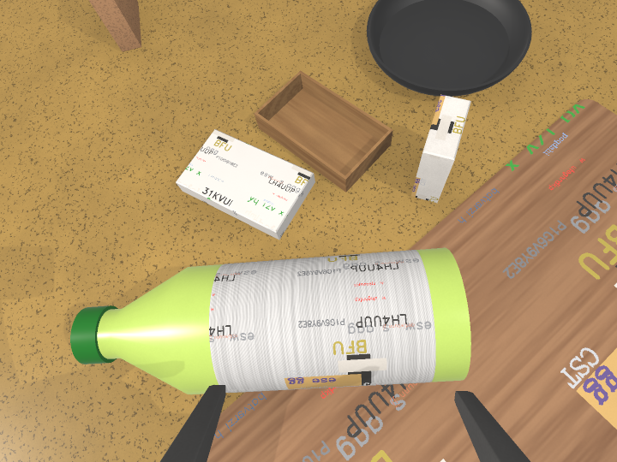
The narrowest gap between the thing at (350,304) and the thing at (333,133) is 0.060 m.
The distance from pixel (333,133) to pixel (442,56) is 0.103 m.
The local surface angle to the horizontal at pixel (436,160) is 89°.
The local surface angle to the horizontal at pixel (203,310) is 2°.
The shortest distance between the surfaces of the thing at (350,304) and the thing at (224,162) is 0.031 m.
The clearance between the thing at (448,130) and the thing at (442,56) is 0.033 m.
